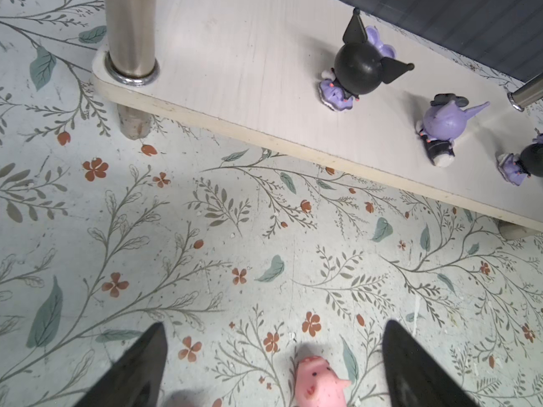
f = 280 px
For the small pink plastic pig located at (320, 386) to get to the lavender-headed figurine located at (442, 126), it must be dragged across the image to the right.
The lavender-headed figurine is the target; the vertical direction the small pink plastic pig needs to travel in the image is up.
